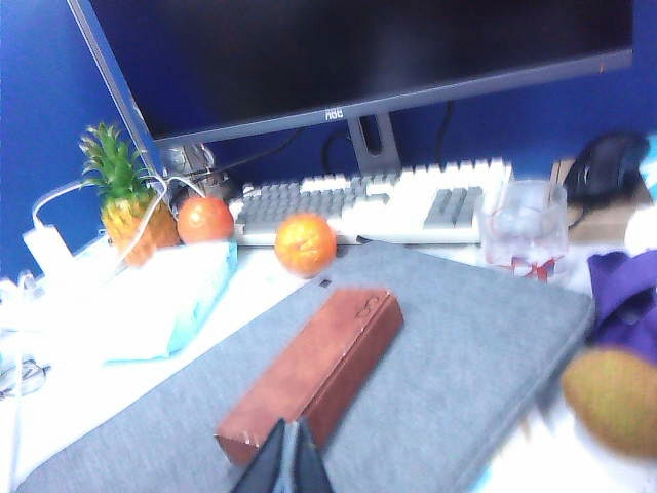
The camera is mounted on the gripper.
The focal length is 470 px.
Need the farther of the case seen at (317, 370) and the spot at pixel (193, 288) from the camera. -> That's the spot at pixel (193, 288).
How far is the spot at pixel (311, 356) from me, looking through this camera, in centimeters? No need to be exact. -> The camera is 34 cm from the spot at pixel (311, 356).
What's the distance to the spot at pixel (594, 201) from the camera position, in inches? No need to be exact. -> That's 19 in.
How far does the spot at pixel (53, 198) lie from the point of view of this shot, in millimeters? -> Its depth is about 799 mm.
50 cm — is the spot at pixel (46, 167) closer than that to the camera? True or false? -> false
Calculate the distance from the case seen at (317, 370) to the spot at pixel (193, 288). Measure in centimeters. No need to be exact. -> Roughly 28 cm in a straight line.
